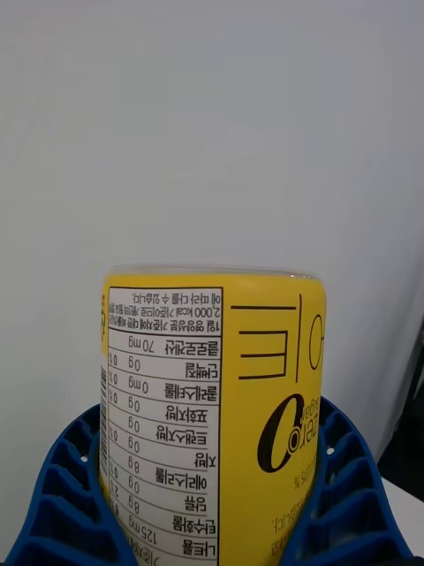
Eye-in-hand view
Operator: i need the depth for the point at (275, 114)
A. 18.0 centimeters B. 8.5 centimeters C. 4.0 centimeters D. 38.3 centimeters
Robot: D
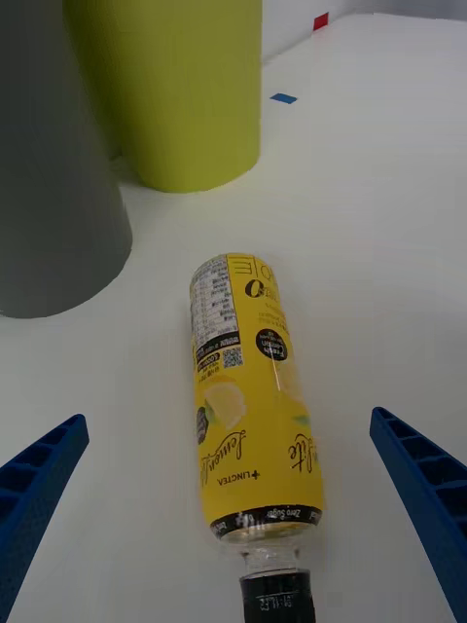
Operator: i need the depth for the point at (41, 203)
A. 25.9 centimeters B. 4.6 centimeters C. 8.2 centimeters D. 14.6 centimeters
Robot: A
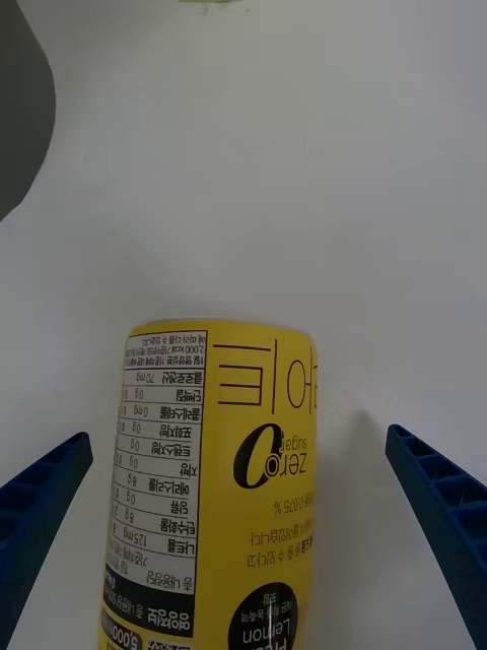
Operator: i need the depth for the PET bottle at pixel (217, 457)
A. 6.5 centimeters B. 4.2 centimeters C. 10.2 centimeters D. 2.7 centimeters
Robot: C
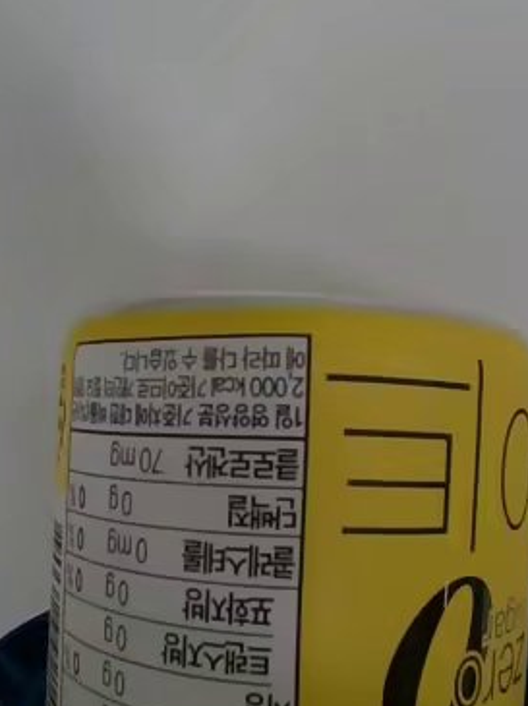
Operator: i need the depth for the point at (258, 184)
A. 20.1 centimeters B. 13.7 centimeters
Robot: B
